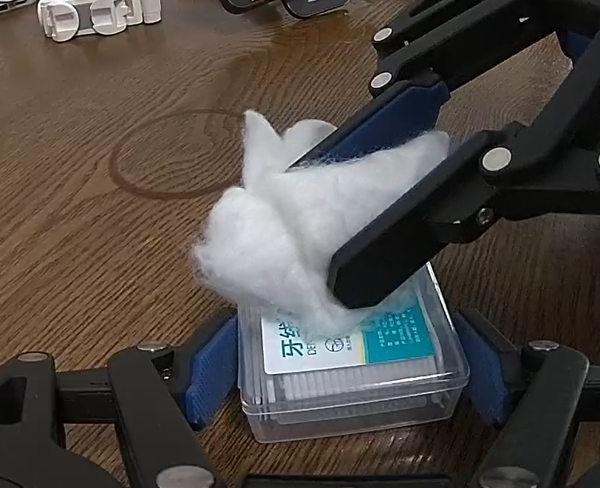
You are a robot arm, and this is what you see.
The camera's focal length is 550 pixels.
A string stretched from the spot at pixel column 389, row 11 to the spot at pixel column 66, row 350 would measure 34cm.
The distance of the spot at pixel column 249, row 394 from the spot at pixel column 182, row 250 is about 8cm.
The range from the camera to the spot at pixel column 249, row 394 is 13cm.
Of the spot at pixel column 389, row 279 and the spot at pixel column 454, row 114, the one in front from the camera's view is the spot at pixel column 389, row 279.
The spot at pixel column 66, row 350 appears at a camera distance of 16cm.
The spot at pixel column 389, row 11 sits 38cm from the camera.
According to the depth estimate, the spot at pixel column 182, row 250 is 20cm from the camera.
